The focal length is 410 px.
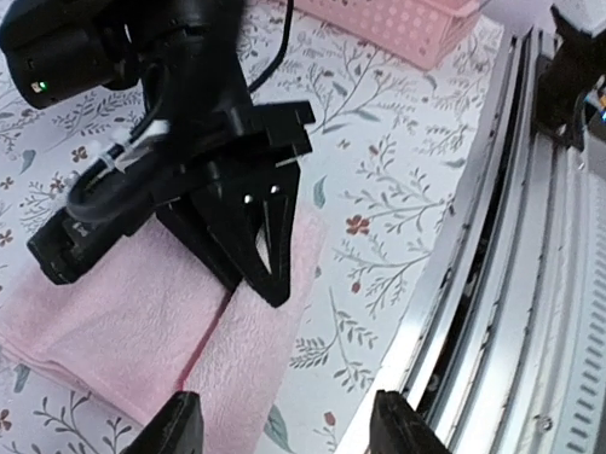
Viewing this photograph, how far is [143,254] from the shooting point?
238 millimetres

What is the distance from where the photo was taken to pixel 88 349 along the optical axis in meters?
0.190

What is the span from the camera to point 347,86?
38.5 centimetres

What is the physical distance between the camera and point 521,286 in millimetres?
283

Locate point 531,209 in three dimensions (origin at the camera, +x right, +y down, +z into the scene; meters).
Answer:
(0.203, -0.013, 0.328)

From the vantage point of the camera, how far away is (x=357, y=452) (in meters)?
0.210

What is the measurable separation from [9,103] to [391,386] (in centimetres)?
41.5

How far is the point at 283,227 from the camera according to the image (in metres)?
0.226

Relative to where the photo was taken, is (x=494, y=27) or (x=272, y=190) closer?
(x=272, y=190)

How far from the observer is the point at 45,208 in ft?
0.875

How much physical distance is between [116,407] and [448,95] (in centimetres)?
40.3

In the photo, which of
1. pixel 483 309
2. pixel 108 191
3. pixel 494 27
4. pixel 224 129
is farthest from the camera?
pixel 494 27

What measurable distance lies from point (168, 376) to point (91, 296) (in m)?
0.065

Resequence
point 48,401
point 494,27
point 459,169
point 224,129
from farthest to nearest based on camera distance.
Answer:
point 494,27 → point 459,169 → point 48,401 → point 224,129

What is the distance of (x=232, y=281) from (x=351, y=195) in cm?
12.5

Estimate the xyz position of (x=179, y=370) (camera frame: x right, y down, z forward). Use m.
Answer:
(-0.064, 0.076, 0.203)

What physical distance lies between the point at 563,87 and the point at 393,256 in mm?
319

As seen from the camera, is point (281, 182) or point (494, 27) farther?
point (494, 27)

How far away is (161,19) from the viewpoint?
18.6 cm

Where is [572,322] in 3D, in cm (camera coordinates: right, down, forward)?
(20.7, 7.6, 26.6)

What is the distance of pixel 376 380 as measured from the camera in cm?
23.4

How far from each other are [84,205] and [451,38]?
42.3 centimetres

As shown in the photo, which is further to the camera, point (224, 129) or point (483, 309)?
point (483, 309)
